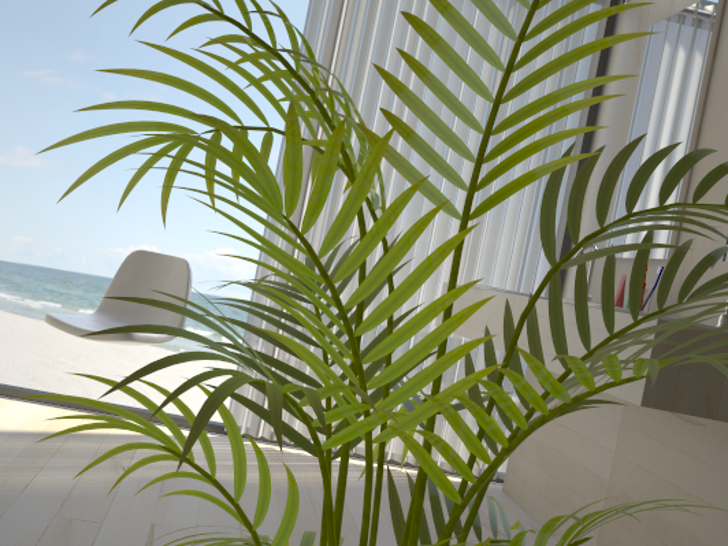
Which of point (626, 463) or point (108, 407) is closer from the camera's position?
point (108, 407)

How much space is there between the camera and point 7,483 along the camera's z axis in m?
3.31

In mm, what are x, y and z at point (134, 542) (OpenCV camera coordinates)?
(-556, 655, 2952)

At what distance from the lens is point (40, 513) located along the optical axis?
3.06 metres

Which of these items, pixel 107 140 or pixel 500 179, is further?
pixel 107 140

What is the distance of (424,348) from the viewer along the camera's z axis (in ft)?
3.56

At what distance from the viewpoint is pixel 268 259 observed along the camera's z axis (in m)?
4.77

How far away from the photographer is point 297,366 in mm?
4838

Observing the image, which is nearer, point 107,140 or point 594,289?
point 594,289

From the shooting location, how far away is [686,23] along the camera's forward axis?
4.07 metres

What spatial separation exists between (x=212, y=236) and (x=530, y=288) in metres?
10.5

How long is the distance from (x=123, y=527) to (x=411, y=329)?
2.19 meters

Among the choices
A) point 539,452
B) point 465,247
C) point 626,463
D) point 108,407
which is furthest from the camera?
point 465,247

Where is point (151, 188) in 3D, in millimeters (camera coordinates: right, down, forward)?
(-2607, -1040, 14958)

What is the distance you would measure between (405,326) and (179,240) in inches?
557

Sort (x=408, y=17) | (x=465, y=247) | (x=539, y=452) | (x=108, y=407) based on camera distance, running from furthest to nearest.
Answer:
(x=465, y=247) → (x=539, y=452) → (x=108, y=407) → (x=408, y=17)

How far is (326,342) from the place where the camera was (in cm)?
114

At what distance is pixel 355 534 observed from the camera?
351cm

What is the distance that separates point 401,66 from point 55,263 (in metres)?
10.7

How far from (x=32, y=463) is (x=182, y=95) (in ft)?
38.5

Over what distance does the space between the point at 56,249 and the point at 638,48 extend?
1123 cm

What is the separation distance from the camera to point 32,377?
14.8 meters

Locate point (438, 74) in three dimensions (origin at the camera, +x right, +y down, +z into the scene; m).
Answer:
(0.30, -0.79, 4.84)
